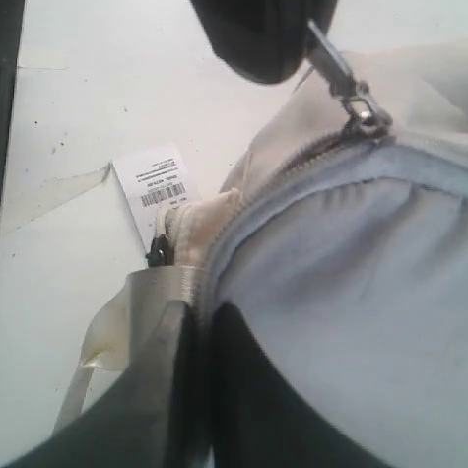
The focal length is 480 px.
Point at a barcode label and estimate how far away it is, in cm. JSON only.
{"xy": [153, 187], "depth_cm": 33.1}
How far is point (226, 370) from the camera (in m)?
0.085
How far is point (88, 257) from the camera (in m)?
0.311
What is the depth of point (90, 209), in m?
0.324
